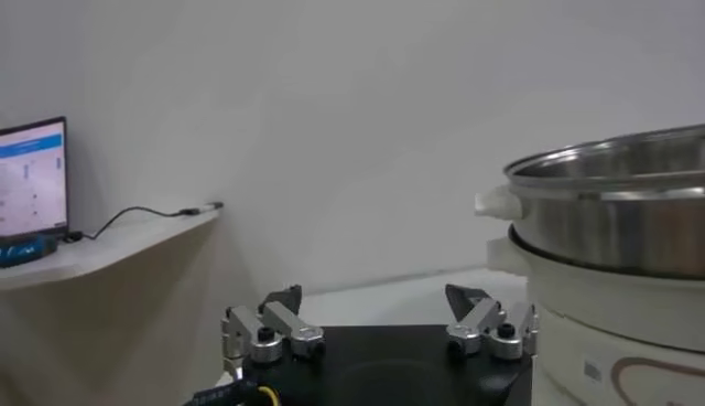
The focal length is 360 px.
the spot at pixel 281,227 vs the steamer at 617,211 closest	steamer at 617,211
